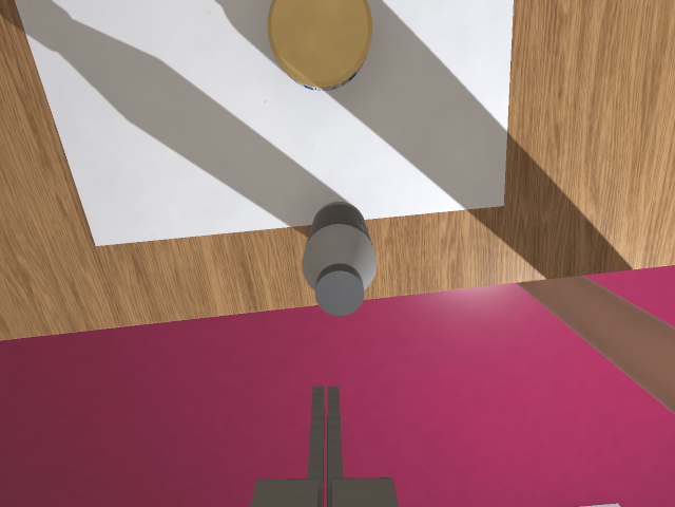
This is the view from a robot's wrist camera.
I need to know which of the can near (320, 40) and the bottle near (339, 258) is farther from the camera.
The can.
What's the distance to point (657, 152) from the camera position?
34.6 centimetres.
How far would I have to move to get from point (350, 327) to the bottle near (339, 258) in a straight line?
113.4 centimetres.
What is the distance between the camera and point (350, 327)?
133.0 centimetres.
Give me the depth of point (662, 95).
33.0 centimetres.
